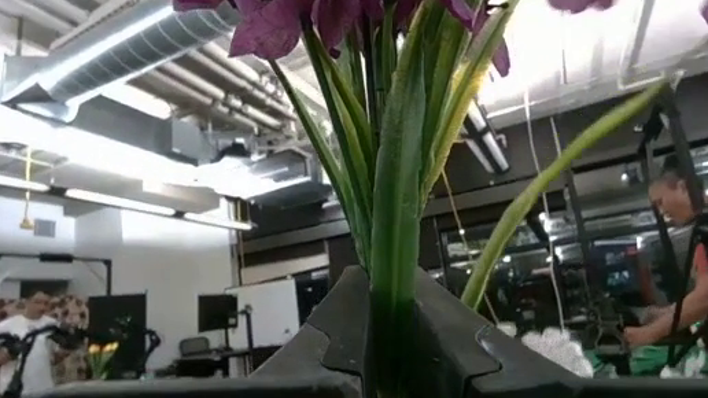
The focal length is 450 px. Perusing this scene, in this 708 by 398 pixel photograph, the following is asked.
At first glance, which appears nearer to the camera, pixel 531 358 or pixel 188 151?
pixel 531 358

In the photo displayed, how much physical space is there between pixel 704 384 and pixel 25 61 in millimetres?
3287

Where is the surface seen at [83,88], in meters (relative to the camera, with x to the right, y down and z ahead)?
(-1.612, -0.656, 2.606)

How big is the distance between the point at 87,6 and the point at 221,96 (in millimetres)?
1165

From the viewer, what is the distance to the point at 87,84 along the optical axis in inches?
100.96

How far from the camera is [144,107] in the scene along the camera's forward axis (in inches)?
138.65

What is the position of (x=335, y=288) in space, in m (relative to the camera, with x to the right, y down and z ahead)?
(-0.004, 0.019, 0.091)

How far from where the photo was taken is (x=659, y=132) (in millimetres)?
1996

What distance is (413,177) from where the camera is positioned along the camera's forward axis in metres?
0.097

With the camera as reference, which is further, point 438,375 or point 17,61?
point 17,61

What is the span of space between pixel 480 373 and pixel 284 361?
27 mm

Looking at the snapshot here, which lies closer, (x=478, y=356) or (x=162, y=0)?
(x=478, y=356)

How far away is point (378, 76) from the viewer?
0.352 feet

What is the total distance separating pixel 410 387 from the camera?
0.294 feet

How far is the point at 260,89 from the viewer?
3.572 m

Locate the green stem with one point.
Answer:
(391, 277)

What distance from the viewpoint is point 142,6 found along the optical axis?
2.208m

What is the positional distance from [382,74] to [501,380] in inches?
2.92
